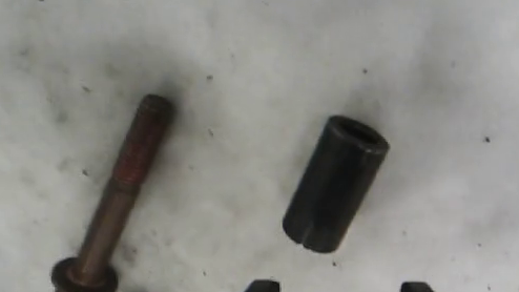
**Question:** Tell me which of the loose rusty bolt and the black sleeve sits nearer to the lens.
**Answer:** black sleeve

